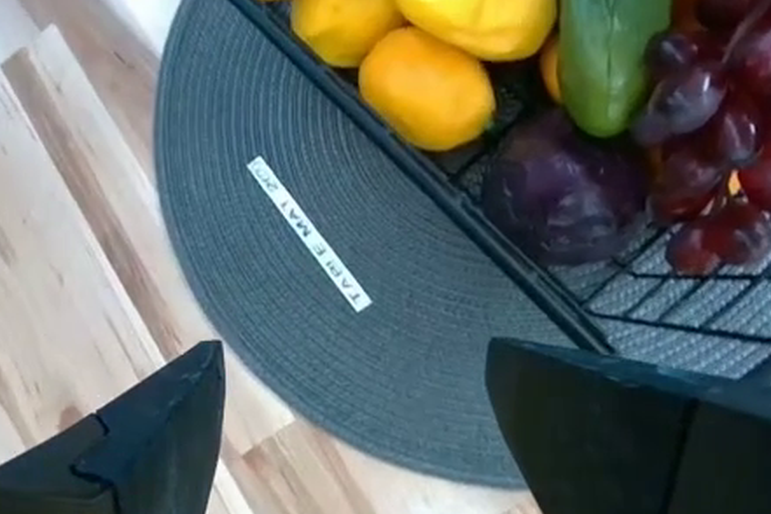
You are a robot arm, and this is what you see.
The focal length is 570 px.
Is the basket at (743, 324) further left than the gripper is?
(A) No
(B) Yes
(A) No

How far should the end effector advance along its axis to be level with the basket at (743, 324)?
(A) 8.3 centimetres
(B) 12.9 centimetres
(B) 12.9 centimetres

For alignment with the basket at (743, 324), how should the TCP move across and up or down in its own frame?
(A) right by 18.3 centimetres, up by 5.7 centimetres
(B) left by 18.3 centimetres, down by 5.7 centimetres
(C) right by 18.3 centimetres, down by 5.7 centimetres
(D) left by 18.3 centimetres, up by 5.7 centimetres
(C) right by 18.3 centimetres, down by 5.7 centimetres

